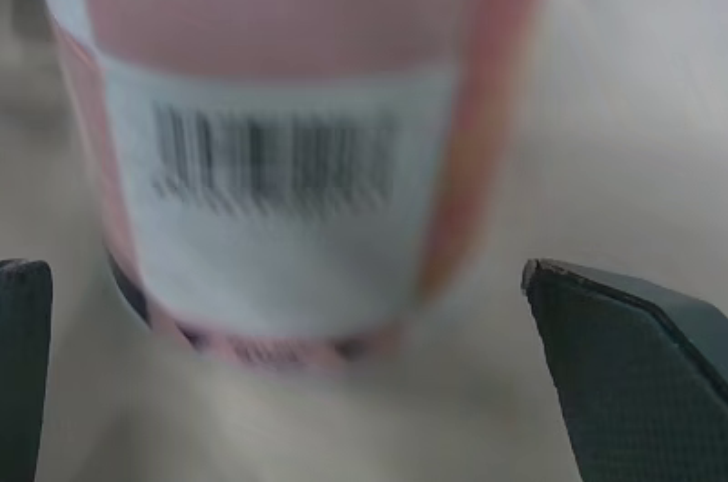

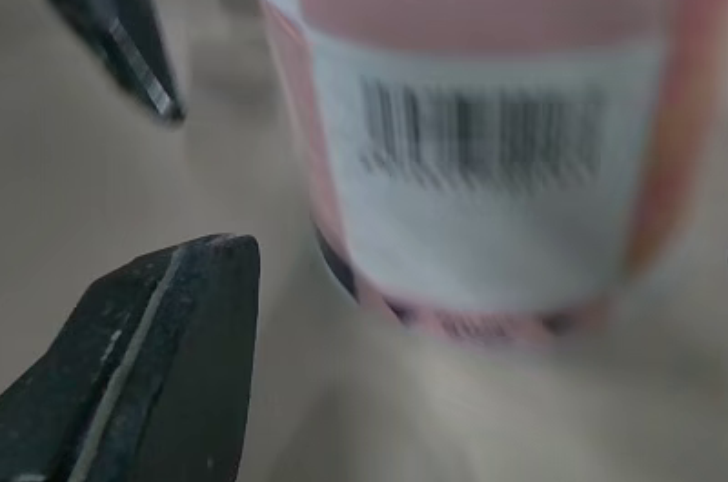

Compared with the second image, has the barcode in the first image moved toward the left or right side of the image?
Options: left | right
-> left
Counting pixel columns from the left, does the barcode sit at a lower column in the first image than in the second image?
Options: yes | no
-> yes
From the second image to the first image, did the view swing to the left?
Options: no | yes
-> no
